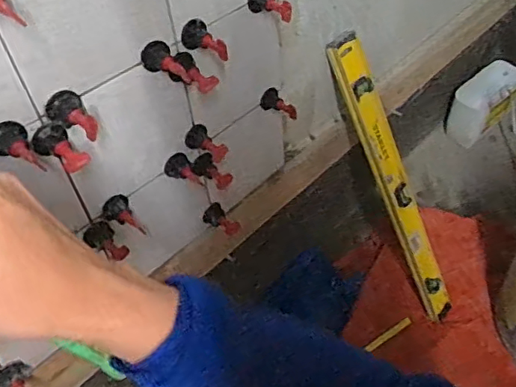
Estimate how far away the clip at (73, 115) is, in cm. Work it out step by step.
Edge pixels: (46, 101), (99, 128)
True size ≈ 5.1 cm
Apparent size = √((99 − 46)² + (128 − 101)²) = 59 px
Focal length ≈ 530 px
Distance from the camera = focal length × true size ÷ apparent size = 530 × 5.1 ÷ 59 = 45.8 cm
